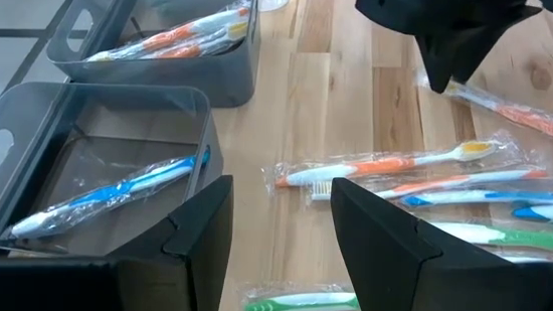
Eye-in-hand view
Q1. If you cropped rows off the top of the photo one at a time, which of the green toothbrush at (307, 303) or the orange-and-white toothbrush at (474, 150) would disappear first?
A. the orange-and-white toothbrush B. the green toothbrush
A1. A

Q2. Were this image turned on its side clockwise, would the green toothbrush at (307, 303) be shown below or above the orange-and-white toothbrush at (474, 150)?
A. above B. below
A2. A

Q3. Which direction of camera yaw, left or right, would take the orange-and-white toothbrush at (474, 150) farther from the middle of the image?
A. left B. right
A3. A

